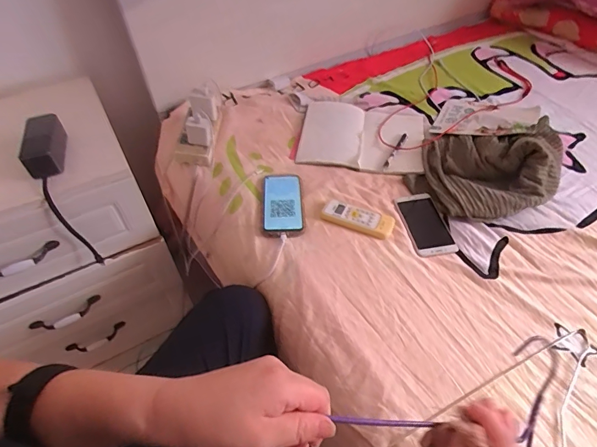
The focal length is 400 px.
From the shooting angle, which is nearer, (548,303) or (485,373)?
(485,373)

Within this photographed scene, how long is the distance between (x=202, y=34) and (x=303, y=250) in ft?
2.16

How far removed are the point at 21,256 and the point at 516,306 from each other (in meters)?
0.84

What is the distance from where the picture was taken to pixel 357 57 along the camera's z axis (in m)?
1.16

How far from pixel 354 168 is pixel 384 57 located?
466mm

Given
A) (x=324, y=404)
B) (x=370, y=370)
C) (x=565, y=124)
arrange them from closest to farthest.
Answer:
(x=324, y=404) < (x=370, y=370) < (x=565, y=124)

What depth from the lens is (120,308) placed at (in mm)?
886

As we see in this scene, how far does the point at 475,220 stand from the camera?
2.417 feet

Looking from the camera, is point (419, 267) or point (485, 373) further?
point (419, 267)

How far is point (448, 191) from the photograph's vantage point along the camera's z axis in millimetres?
744

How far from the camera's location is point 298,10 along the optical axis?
1.06 metres

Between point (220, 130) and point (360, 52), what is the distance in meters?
0.52

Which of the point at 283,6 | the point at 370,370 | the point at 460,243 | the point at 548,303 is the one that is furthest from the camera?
the point at 283,6

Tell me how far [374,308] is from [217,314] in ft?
0.85

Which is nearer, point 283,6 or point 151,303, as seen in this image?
point 151,303

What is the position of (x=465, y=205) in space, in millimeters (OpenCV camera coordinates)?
(296, -32, 712)

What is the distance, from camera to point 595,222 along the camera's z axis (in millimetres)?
721

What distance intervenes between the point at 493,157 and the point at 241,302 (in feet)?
1.78

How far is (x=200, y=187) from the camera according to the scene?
0.81 m

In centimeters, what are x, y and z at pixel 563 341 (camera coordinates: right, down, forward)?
(38.9, 17.4, 57.9)

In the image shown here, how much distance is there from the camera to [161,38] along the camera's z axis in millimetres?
984

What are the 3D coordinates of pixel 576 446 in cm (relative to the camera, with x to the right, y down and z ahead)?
(34.7, 27.8, 48.6)

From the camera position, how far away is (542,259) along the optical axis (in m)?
0.68
